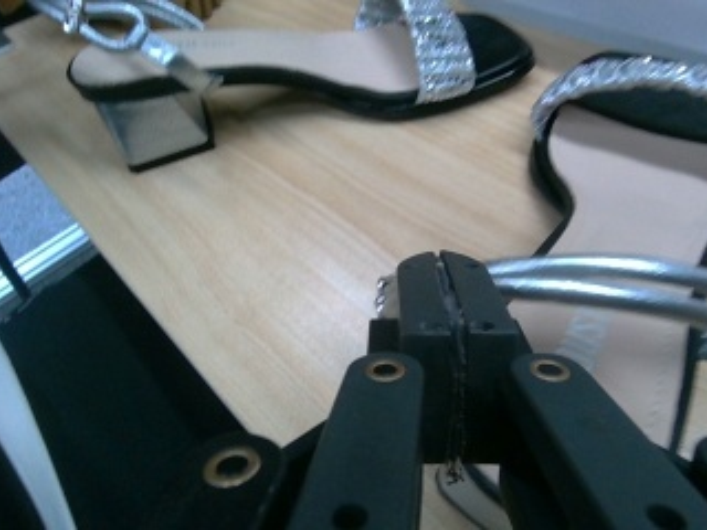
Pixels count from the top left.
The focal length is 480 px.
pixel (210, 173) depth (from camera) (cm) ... 26.5
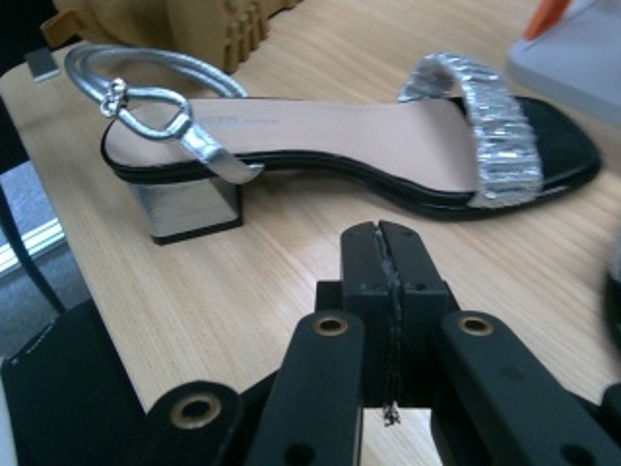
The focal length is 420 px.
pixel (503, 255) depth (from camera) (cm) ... 19.2
